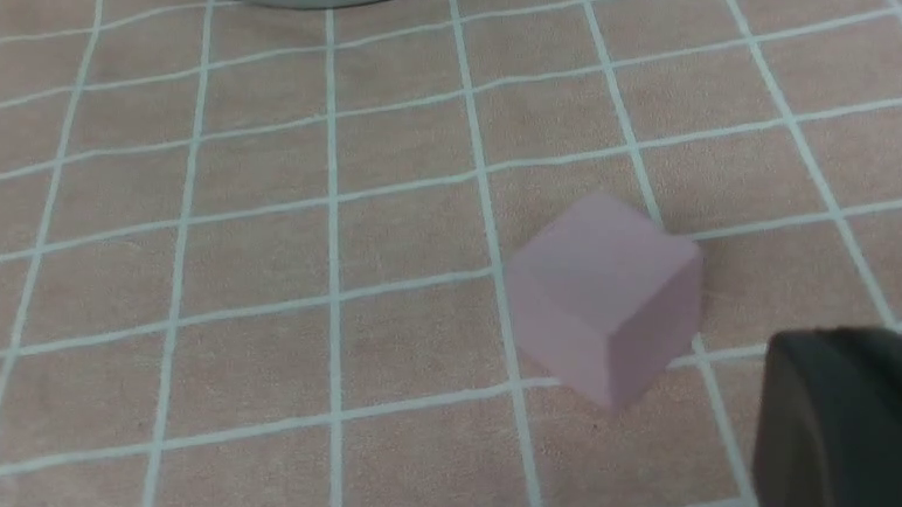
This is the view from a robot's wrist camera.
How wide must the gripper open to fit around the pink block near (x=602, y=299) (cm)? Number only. 5
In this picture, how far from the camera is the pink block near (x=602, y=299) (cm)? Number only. 24
